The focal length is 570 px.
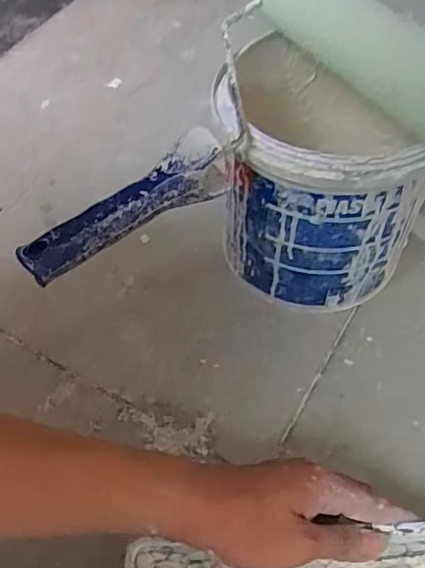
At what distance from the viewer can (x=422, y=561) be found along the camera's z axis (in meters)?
0.414

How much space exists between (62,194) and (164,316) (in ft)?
0.714

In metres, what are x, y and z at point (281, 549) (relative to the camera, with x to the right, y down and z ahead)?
(0.039, 0.151, 0.319)

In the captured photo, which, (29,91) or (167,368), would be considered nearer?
(167,368)

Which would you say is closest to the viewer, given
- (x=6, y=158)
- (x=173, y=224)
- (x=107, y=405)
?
(x=107, y=405)

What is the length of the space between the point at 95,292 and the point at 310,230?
23.0cm

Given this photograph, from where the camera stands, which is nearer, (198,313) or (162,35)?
(198,313)

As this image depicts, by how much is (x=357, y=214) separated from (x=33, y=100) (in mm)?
520

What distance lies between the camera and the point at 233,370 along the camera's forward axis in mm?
519

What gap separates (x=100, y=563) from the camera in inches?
16.31

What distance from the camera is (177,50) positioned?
0.877m

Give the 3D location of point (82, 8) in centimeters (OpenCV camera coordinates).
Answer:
(-20.8, -43.9, 93.5)

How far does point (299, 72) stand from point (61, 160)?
31.4cm

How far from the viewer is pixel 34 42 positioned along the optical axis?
85.1 cm

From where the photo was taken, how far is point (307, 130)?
614 mm

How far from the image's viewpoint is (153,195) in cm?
39.4

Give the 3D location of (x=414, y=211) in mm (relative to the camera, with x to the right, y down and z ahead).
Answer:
(170, -61, 495)

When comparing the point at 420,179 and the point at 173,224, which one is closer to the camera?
the point at 420,179

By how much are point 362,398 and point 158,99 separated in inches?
18.64

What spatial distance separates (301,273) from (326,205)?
8.6cm

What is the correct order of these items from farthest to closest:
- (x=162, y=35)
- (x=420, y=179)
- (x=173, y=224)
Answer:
(x=162, y=35), (x=173, y=224), (x=420, y=179)

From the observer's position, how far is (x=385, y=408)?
50.3cm

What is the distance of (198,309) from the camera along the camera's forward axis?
559mm
